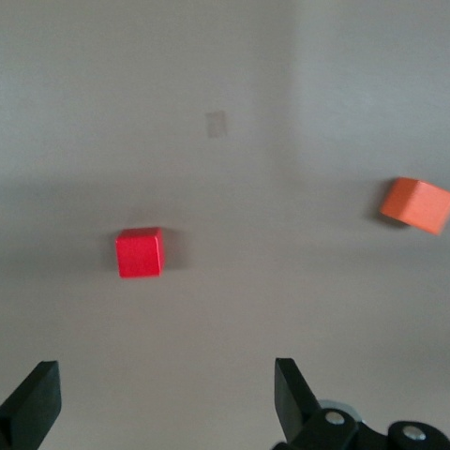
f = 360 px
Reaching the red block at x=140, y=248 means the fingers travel 5.1 centimetres left, 1.6 centimetres up and 26.1 centimetres forward.
